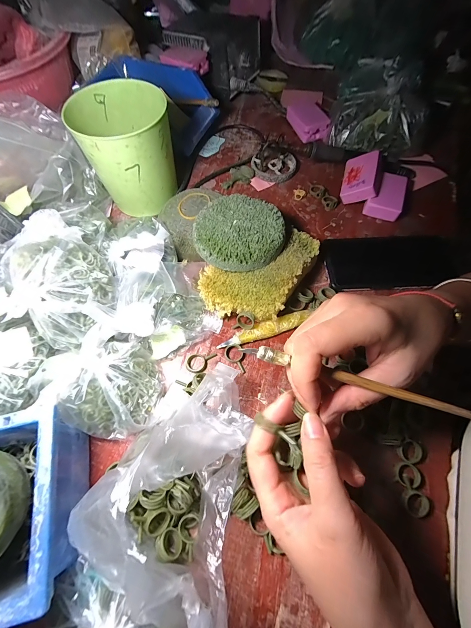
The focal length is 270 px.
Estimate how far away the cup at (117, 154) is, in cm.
35.2
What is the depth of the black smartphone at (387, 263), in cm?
34.5
